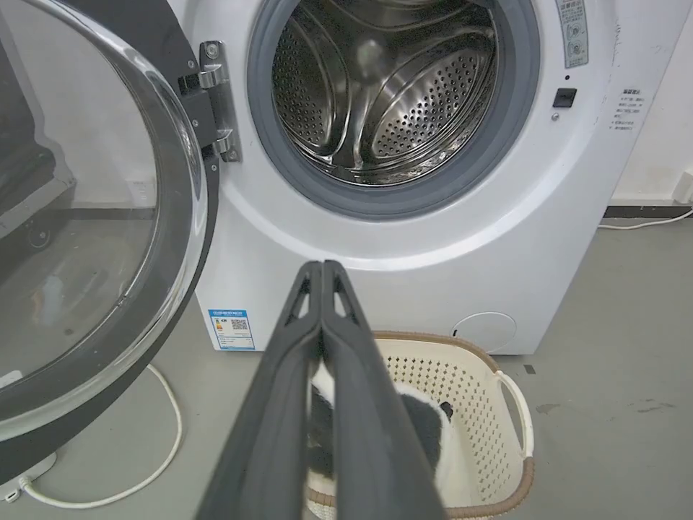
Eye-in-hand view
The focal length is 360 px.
What's the range from the camera to the spot at (376, 50), in cm? Round it. Answer in JSON. -> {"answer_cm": 69}
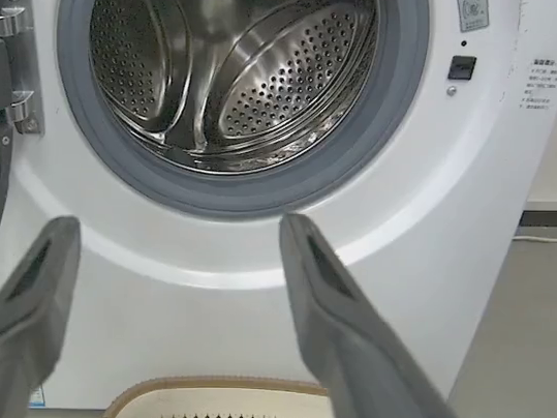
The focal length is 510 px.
What's the range from the camera to the spot at (203, 394), in cm? Round it. Answer in JSON. -> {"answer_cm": 55}
